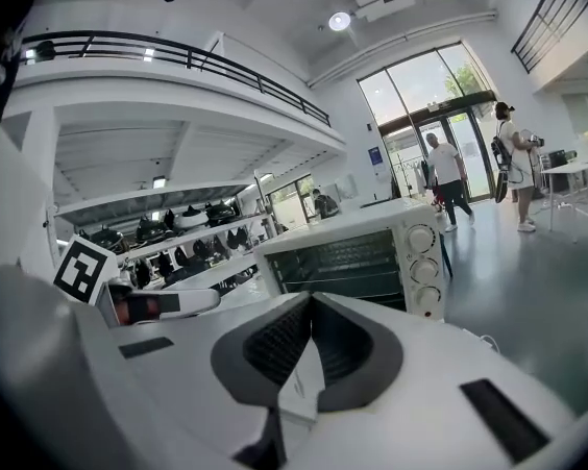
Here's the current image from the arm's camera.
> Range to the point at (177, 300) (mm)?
148
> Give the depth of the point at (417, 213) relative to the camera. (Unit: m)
0.219
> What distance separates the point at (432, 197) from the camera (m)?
2.775
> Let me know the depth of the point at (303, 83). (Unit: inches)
133.5
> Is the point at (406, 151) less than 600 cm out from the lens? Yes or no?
yes
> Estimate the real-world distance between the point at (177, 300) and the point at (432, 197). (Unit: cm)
430.6
